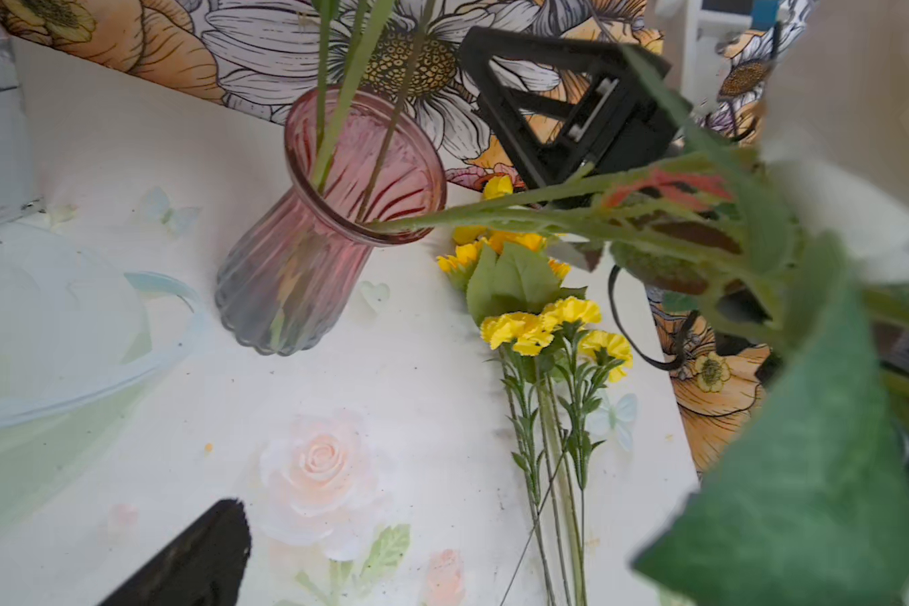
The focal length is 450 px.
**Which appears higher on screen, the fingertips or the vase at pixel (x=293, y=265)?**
The vase at pixel (x=293, y=265).

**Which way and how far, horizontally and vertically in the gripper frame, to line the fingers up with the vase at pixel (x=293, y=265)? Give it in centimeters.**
Left 11.5 cm, down 4.2 cm.

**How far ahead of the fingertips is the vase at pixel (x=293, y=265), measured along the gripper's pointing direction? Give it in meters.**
Approximately 0.202 m.

